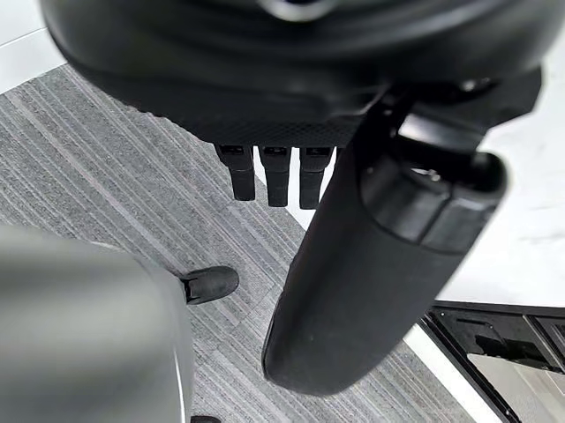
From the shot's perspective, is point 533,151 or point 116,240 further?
point 116,240

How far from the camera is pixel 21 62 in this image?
1.531 ft

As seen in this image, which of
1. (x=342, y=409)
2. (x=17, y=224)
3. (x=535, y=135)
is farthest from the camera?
(x=342, y=409)

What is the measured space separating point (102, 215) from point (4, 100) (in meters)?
0.286

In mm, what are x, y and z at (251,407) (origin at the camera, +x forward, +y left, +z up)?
(546, 90, -381)

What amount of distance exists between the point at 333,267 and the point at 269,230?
586 mm

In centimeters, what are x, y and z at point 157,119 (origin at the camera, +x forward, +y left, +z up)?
(58.5, 30.4, 23.1)

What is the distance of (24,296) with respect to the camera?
4.31 inches

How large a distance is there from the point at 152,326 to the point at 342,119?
13.8cm

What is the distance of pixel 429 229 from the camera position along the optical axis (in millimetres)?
41

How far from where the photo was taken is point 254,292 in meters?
0.591

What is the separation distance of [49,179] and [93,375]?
1.882 ft

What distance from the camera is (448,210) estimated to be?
1.59 inches

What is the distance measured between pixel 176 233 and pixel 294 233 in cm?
26.7

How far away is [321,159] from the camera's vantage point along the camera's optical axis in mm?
123

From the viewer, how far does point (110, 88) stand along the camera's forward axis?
51 mm

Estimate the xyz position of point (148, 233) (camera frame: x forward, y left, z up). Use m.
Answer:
(0.543, 0.300, -0.019)

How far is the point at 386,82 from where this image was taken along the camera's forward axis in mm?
44

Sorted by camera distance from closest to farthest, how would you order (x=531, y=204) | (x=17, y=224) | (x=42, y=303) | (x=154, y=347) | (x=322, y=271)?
1. (x=322, y=271)
2. (x=42, y=303)
3. (x=154, y=347)
4. (x=531, y=204)
5. (x=17, y=224)

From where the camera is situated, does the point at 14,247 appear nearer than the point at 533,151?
Yes

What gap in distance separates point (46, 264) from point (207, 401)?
0.522 metres

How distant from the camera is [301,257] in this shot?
0.053 m

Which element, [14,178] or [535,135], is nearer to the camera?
[535,135]
